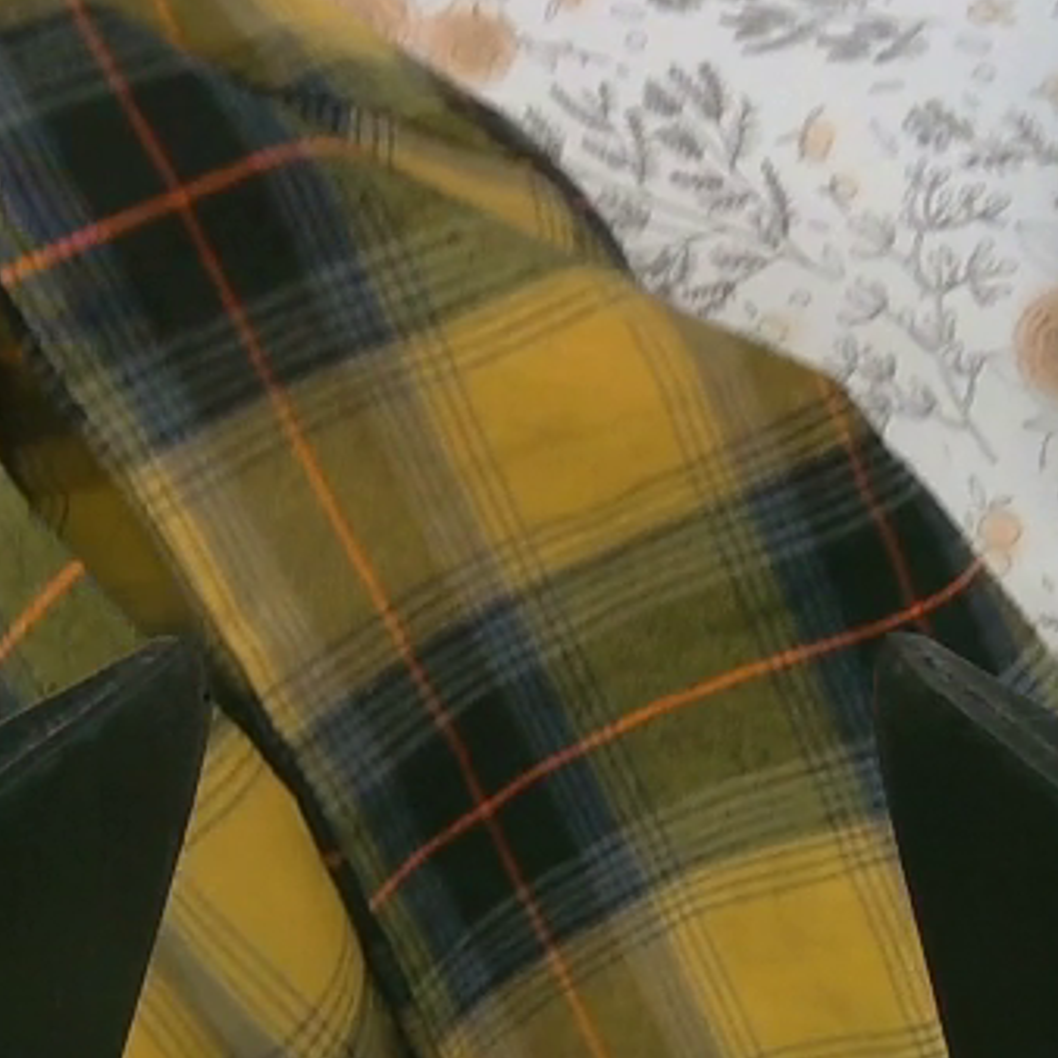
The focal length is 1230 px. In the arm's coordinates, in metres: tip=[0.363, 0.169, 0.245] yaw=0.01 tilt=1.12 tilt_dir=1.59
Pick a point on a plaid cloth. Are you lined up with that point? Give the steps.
Plaid cloth: at (489, 558)
Going straight down, the gripper lands at: (557, 729)
Offset right in the image ≈ -0.013 m
Offset up in the image ≈ 0.032 m
Image right, in the arm's axes = (cos(yaw), sin(yaw)) = (cos(0.01), sin(0.01)) = (1.000, 0.010)
Image up, in the arm's axes = (-sin(yaw), cos(yaw)) = (-0.010, 1.000)
Move = offset right × image right + offset up × image up = -0.013 × (1.000, 0.010) + 0.032 × (-0.010, 1.000) = (-0.013, 0.032) m
New position = tip + move = (0.363, 0.169) + (-0.013, 0.032) = (0.350, 0.201) m
Distance to move = √((-0.013)² + 0.032²) = 0.035 m
Lined up (within 0.02 m)? 0.035 ≥ 0.02, so no
